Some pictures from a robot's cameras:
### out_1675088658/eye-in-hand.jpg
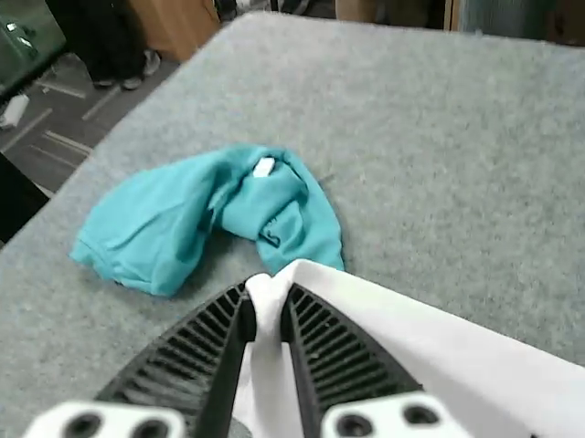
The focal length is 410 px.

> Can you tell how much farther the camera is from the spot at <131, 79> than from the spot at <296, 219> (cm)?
around 154.8 cm
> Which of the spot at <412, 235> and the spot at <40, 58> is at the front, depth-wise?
the spot at <412, 235>
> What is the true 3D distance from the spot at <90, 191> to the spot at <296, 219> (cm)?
around 23.4 cm
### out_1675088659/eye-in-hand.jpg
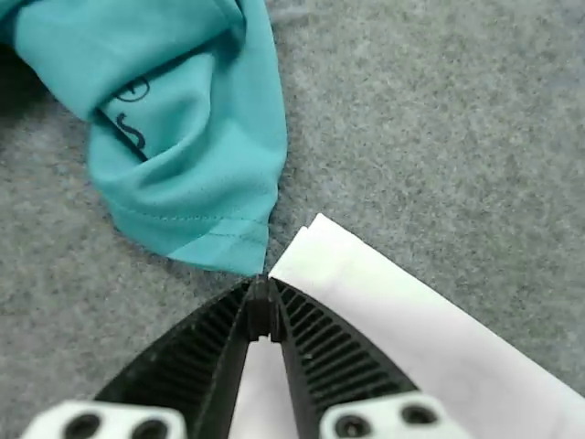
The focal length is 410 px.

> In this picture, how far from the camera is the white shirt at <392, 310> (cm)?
around 14.9 cm
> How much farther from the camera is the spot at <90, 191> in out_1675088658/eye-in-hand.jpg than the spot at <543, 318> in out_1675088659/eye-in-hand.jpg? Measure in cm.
26.8 cm
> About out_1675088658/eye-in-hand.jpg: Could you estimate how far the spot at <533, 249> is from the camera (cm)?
around 28.4 cm
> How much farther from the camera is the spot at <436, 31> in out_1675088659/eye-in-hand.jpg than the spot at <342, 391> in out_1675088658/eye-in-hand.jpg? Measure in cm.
9.1 cm
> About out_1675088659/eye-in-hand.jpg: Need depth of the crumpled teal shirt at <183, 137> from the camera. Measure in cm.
around 13.3 cm
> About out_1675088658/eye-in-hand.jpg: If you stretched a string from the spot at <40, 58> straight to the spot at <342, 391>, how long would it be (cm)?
around 247.1 cm
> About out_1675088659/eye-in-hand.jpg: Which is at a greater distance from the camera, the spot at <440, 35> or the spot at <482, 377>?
the spot at <440, 35>
